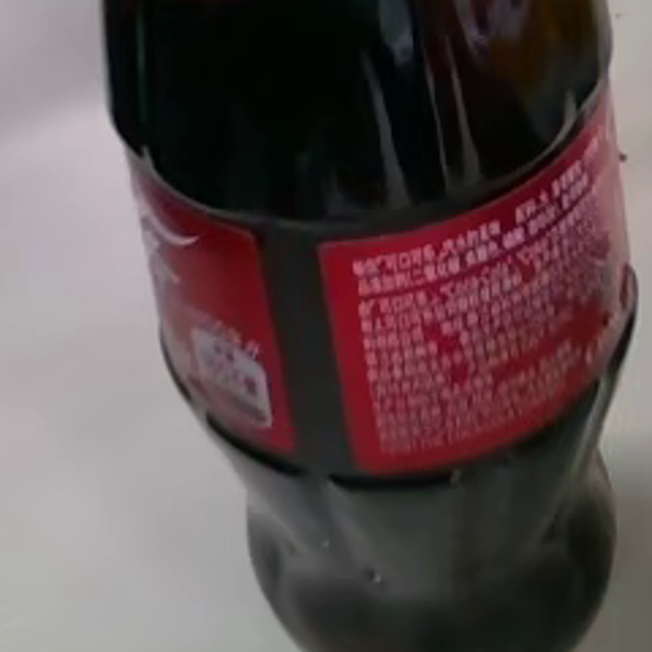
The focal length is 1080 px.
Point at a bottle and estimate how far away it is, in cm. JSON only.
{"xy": [359, 25], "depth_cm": 8.9}
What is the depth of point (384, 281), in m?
0.097
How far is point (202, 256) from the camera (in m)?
0.104
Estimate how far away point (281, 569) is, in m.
0.157
